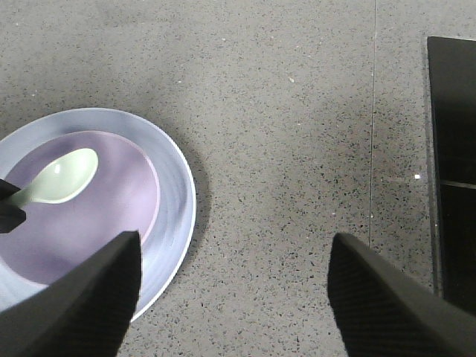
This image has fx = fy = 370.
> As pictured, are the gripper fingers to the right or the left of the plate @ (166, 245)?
right
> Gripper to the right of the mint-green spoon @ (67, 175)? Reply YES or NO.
YES
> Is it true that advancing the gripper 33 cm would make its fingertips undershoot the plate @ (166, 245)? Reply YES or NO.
NO
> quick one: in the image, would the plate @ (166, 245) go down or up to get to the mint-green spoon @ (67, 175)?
up
